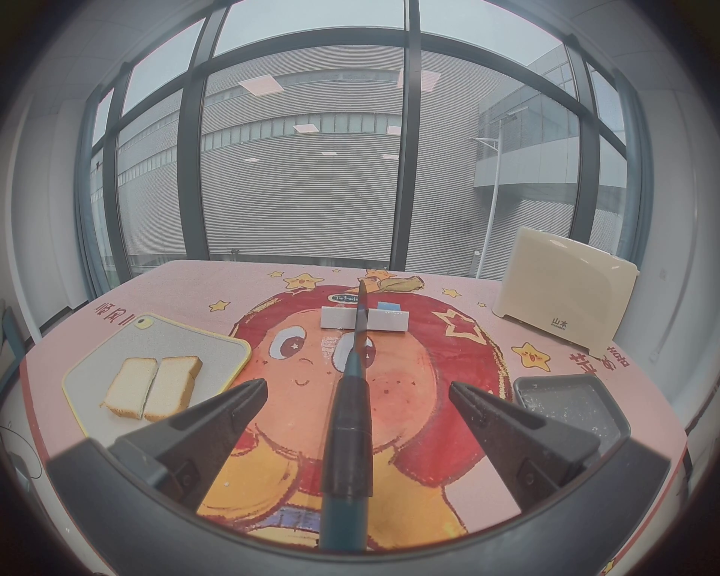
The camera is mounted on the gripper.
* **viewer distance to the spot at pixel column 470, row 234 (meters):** 1.117
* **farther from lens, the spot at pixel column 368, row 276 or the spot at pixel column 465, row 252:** spot at pixel column 465, row 252
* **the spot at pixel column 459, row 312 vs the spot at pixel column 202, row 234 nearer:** spot at pixel column 459, row 312
